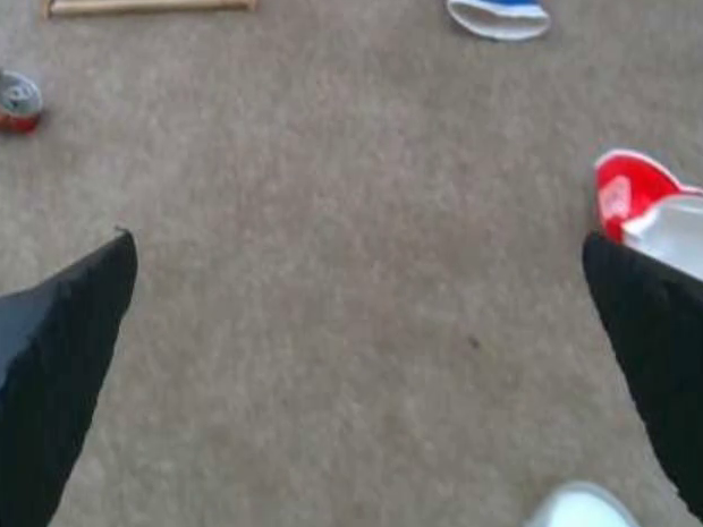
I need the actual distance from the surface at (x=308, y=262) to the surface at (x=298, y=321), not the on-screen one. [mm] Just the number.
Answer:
47
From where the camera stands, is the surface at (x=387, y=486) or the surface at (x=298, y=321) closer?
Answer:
surface at (x=387, y=486)
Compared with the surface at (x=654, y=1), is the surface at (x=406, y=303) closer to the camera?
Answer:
yes
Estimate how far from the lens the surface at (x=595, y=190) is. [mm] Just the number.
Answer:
521
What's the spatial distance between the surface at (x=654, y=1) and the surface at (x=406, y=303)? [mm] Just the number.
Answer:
489
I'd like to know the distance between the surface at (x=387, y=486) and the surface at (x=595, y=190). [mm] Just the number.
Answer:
301
